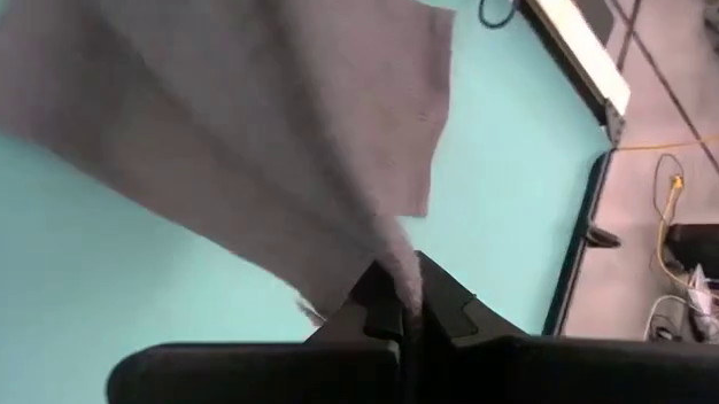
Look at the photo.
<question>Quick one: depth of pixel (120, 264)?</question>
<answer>25 cm.</answer>
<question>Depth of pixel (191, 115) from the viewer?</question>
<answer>26 cm.</answer>
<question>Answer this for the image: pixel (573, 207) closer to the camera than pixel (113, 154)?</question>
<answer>No.</answer>
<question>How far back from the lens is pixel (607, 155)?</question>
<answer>58 cm.</answer>
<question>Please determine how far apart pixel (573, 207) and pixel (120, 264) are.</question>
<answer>56 cm.</answer>
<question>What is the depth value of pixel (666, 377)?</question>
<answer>3 cm.</answer>
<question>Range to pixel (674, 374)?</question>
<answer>3 cm.</answer>
